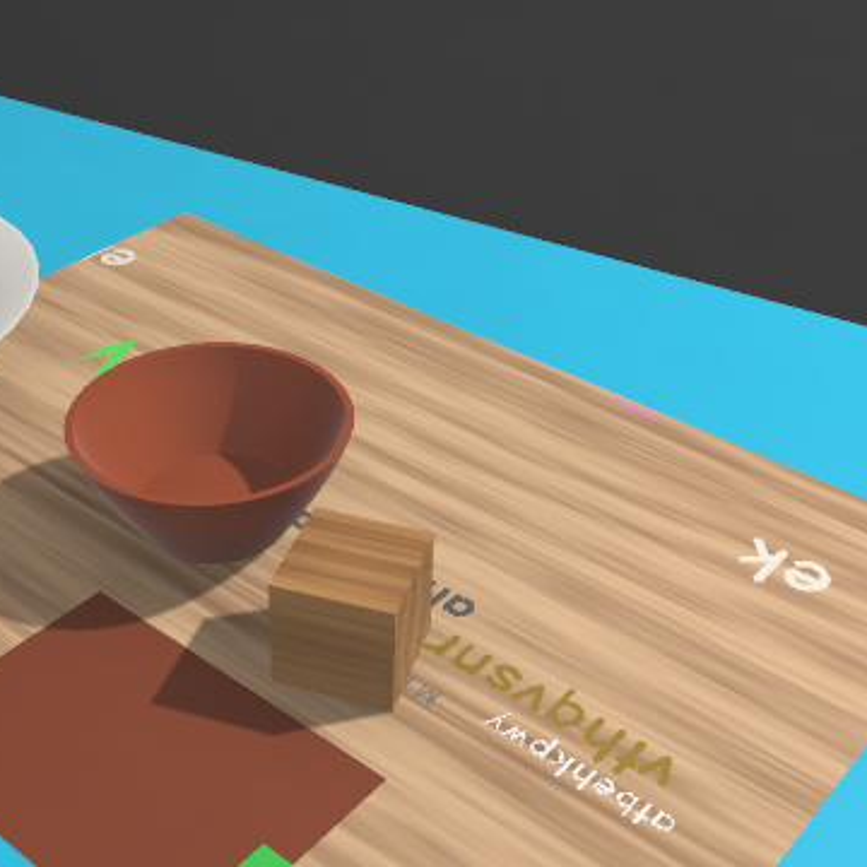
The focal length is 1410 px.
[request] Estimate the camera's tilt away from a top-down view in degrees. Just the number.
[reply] 55
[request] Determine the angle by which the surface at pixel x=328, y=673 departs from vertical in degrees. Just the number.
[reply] 0
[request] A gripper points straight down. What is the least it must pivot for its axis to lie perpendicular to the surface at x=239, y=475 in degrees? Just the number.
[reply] 0
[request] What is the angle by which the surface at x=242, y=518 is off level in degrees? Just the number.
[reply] 65
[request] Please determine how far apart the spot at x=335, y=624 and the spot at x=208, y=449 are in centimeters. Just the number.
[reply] 12.5
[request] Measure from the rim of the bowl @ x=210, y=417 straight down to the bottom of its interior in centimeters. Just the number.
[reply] 3.5
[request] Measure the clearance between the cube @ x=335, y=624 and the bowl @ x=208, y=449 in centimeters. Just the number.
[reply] 0.9
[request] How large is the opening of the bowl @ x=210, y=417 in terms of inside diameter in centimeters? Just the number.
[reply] 9.0
